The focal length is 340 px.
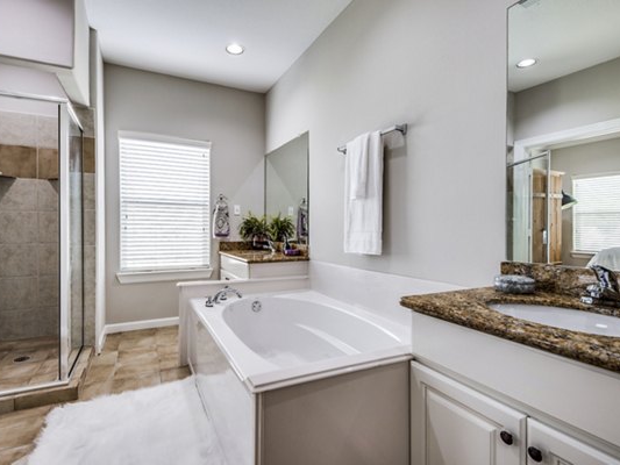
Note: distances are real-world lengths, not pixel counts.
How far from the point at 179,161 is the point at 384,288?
2.50 metres

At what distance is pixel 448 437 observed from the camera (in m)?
1.09

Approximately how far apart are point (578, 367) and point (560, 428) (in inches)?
6.9

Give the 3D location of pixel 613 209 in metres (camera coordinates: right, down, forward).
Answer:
(1.02, -0.08, 1.19)

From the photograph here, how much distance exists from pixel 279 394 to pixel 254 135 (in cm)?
321

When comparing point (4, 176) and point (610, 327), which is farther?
point (4, 176)

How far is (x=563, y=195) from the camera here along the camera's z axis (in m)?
1.31

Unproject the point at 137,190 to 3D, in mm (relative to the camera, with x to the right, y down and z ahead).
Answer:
(-1701, -419, 3241)

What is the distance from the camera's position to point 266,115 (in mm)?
3784

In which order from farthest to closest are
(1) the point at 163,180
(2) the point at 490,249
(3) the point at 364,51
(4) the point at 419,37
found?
(1) the point at 163,180 > (3) the point at 364,51 > (4) the point at 419,37 > (2) the point at 490,249

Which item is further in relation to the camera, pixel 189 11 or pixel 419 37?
pixel 189 11

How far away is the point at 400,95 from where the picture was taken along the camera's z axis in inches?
76.3

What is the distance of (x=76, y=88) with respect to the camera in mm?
2212

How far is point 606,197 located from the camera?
120cm

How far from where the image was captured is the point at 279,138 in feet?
11.4

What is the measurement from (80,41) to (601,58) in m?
2.73

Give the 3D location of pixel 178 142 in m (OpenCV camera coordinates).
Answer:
(-1.35, -0.92, 3.39)

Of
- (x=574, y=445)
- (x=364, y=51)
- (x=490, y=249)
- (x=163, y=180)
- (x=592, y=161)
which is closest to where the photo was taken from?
(x=574, y=445)

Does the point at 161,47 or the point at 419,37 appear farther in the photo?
the point at 161,47

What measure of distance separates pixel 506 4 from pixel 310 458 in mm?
1891

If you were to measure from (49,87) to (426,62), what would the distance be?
2.90m

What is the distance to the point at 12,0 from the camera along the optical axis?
173 centimetres

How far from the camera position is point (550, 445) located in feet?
2.72
